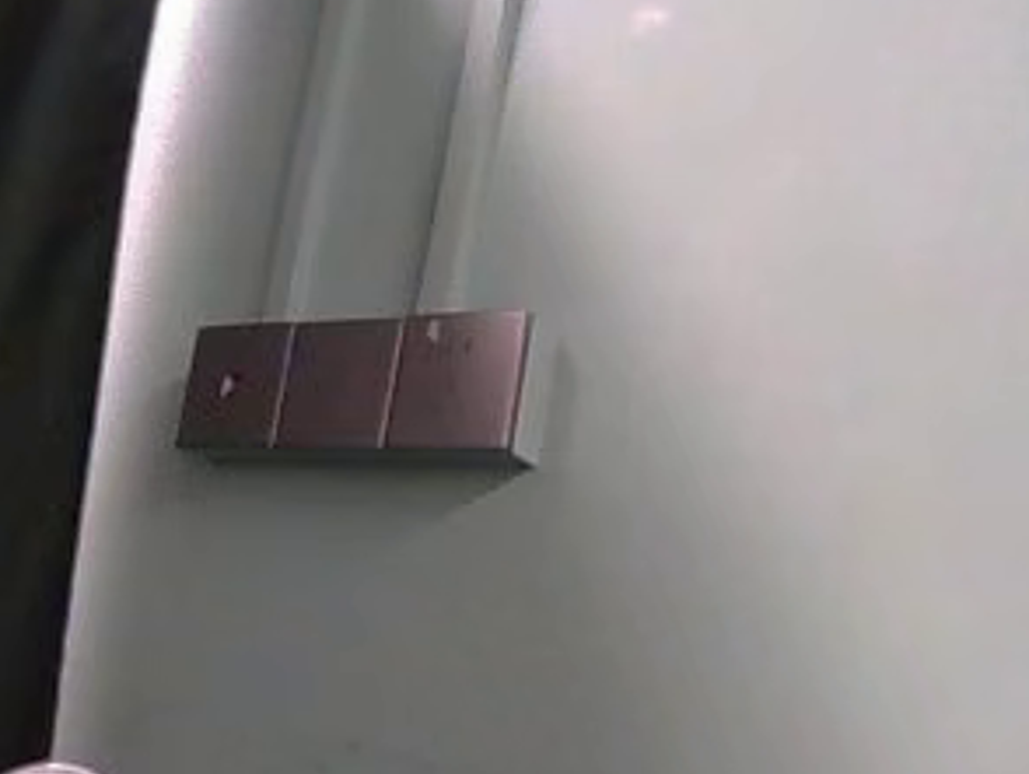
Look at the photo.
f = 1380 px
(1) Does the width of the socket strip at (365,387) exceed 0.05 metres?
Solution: Yes
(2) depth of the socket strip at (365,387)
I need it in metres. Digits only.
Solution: 0.861
